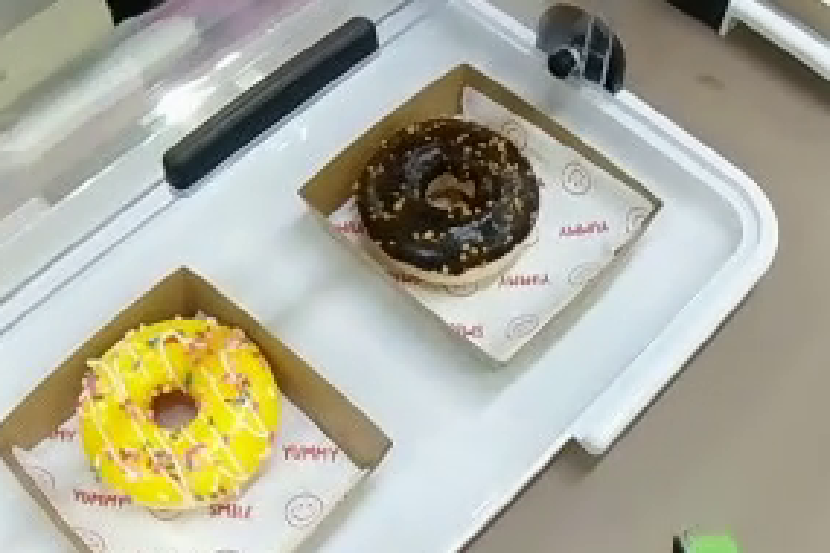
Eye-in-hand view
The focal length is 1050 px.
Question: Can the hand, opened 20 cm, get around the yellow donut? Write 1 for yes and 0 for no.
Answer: 1

